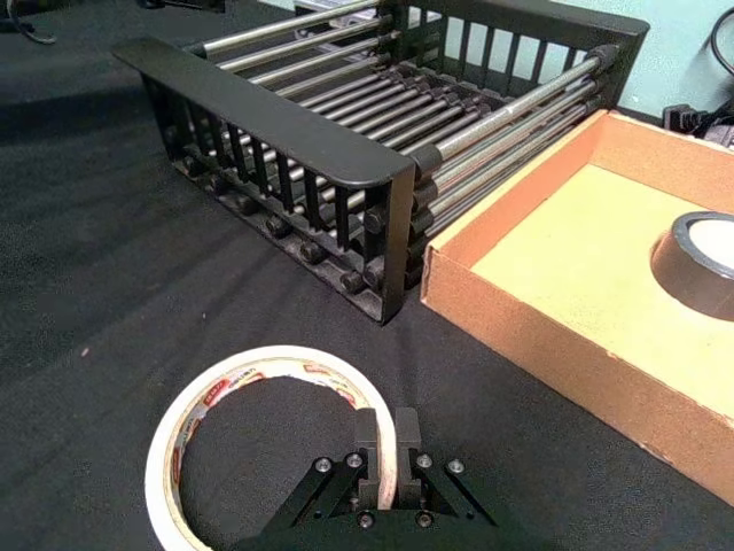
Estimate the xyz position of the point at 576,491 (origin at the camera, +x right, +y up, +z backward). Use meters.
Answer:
(0.077, -0.078, -0.167)

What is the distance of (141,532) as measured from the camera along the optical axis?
0.157 m

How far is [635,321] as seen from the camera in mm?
225

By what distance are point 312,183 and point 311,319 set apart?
0.068 meters

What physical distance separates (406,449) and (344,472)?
2.3cm

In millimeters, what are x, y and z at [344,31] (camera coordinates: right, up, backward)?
(-21, 205, -367)

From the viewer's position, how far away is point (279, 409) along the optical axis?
0.629ft

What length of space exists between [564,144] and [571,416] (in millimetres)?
168

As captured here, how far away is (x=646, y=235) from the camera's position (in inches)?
10.74

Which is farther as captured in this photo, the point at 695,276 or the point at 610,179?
the point at 610,179

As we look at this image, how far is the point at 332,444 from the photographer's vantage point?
181mm

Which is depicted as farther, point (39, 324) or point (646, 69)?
point (646, 69)

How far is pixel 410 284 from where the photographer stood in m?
0.234

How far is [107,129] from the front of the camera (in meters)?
0.375

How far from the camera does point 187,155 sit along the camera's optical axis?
32.1cm

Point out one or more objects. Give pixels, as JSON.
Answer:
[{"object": "large thin white tape ring", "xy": [258, 431]}]

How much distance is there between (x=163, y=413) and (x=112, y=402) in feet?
0.080

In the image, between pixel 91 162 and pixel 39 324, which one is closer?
pixel 39 324
